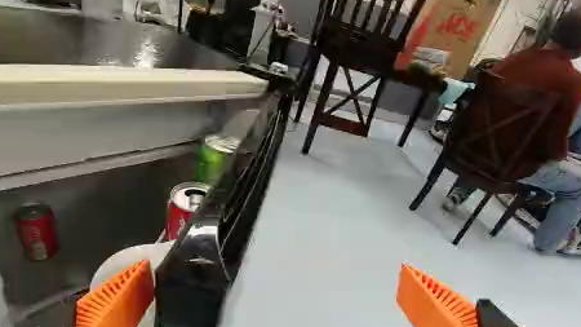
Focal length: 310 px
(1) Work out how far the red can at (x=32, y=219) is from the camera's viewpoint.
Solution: Maybe 53.3 centimeters.
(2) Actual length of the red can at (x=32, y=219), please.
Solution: 10.8 centimeters or so.
